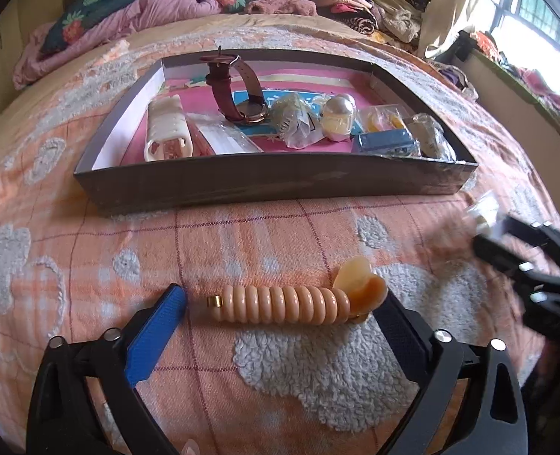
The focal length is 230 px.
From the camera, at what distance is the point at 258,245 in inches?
4.82

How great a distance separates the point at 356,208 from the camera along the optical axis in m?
0.143

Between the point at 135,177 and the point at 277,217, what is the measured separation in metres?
0.084

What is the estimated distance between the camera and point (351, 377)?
9.3 cm

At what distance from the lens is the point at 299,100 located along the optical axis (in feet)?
0.555

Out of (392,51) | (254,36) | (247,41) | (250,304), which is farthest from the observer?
(392,51)

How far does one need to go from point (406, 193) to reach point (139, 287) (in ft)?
0.607

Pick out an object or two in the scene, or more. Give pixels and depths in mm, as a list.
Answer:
- ribbed peach clip [285, 305]: 95 mm
- box [277, 180]: 126 mm
- bedspread [89, 278]: 97 mm

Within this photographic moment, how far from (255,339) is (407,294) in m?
0.091

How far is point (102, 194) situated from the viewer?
0.354 feet

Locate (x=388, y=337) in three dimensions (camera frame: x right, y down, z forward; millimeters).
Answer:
(47, 48, 85)

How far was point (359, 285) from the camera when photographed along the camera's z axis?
0.331 ft

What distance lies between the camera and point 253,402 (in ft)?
0.273

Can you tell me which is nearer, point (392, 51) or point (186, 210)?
point (186, 210)

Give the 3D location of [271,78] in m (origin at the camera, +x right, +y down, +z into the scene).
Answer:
(-0.009, -0.186, 0.245)

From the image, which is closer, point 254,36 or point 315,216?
point 315,216

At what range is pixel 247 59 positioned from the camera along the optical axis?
23.8cm

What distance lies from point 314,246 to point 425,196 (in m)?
0.109
